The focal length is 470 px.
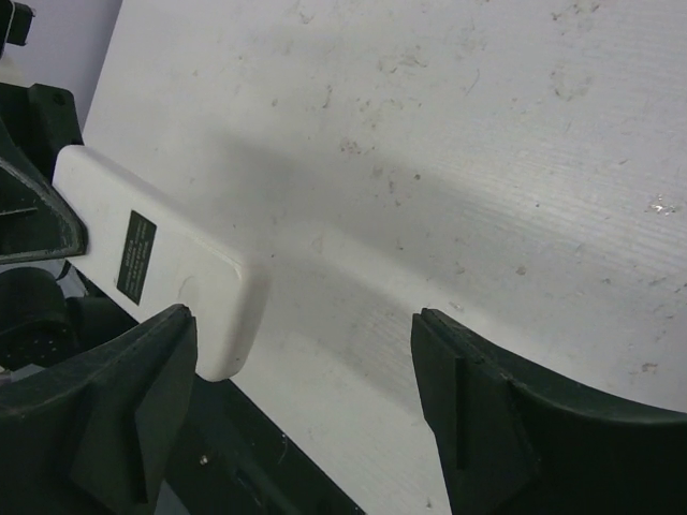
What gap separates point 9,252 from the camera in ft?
0.735

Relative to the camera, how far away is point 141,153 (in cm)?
54.4

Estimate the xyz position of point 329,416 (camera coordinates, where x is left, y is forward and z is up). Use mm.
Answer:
(11, 346, -118)

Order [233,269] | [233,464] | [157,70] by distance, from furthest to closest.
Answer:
[157,70] → [233,464] → [233,269]

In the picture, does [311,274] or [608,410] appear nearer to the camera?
[608,410]

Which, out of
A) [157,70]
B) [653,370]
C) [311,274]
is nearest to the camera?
[653,370]

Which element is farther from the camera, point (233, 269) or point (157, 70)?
point (157, 70)

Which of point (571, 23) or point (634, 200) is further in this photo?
point (571, 23)

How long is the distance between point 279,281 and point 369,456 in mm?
153

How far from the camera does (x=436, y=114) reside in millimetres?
322

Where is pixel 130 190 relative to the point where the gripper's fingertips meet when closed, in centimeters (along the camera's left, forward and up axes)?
(7.5, 3.8, 4.6)

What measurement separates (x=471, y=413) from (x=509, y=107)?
0.793 feet

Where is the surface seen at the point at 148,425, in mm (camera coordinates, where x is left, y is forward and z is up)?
(45, 104, -39)

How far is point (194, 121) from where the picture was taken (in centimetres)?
48.4

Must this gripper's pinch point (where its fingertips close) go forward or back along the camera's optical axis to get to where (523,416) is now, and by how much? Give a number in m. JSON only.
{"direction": "back", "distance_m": 0.071}

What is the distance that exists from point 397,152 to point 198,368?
22.1 centimetres

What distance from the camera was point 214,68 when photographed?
0.475 m

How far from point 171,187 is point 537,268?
382 mm

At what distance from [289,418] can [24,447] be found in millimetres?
326

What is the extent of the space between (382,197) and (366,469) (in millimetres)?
191

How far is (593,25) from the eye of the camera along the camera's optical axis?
27.0cm

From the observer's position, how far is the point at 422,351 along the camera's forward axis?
14.4 cm

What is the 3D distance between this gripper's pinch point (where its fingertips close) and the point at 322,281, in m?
0.214

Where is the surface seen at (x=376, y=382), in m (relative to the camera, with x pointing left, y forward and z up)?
(-0.022, 0.326, -0.087)

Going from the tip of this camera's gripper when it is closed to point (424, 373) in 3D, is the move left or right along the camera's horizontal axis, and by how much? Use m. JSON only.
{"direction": "right", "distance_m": 0.037}

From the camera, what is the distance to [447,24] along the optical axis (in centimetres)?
32.4

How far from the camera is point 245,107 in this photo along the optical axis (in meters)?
0.439
